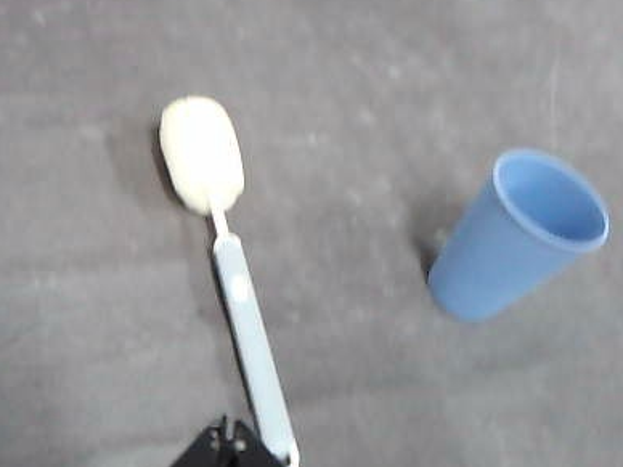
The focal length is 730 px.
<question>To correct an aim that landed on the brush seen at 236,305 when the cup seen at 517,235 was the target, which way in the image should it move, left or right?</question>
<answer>right</answer>
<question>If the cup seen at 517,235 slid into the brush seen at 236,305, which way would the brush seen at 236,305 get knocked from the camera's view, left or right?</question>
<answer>left</answer>
